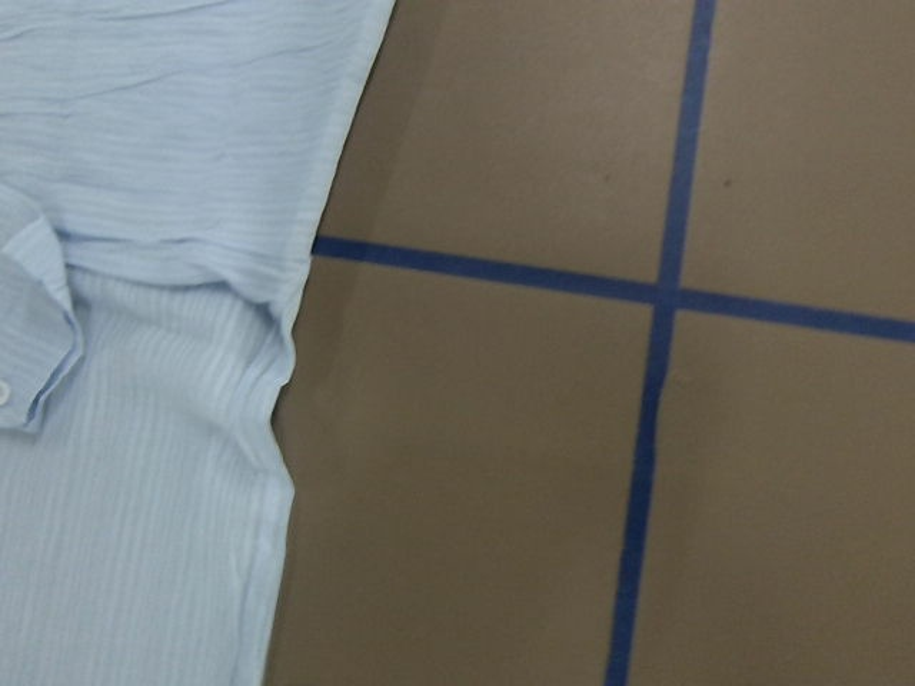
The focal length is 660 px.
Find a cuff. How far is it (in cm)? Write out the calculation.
Pixel: (39, 329)
Opposite edges: (41, 213), (41, 419)
Apparent size = 419 - 213 = 206 px
Real size ≈ 9.8 cm
Distance = focal length * real size / apparent size = 660 * 9.8 / 206 = 31.4 cm
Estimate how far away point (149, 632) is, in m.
0.293
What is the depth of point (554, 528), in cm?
29.0
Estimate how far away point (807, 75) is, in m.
0.307
